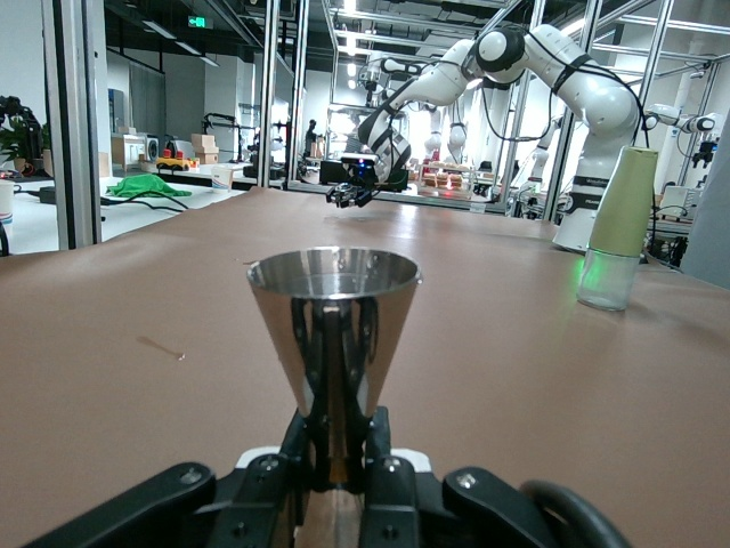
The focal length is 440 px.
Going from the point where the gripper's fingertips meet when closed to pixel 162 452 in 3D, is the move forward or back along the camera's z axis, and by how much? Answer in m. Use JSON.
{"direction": "forward", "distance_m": 0.097}

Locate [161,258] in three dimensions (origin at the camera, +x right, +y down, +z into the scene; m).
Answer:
(-0.309, -0.031, 0.657)

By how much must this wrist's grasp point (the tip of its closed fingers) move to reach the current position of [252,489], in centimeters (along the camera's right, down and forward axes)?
(-1.7, -1.2, -5.9)

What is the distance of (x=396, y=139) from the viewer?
1285mm

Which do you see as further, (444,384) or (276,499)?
(444,384)

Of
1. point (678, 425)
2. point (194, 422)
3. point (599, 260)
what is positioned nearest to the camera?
point (194, 422)

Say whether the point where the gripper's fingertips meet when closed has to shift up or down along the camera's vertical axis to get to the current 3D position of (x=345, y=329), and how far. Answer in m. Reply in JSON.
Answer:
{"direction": "up", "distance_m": 0.050}

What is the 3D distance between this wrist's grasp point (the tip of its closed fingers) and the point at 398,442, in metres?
0.14

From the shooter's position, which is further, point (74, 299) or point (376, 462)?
point (74, 299)

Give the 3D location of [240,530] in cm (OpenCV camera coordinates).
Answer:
(-2.5, 4.9, 8.6)

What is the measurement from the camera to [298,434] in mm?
138

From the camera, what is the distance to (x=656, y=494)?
0.27 m

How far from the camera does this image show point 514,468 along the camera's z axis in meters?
0.28

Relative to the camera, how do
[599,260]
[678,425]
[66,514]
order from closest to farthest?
[66,514] < [678,425] < [599,260]

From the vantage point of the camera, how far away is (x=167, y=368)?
0.35 metres

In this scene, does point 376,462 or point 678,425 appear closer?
point 376,462

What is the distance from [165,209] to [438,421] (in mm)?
1020

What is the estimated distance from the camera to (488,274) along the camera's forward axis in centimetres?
79.2

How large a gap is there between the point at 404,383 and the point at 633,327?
392 millimetres

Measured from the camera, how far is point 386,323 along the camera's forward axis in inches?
4.48

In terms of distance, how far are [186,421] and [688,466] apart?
0.34m

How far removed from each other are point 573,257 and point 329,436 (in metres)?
1.06

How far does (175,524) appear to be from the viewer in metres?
0.10

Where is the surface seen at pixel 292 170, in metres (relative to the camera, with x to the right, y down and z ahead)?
(-0.409, -0.583, 2.380)

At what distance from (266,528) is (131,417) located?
0.810ft

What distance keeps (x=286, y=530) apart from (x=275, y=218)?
1.06 m

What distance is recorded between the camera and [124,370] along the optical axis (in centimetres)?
34.3
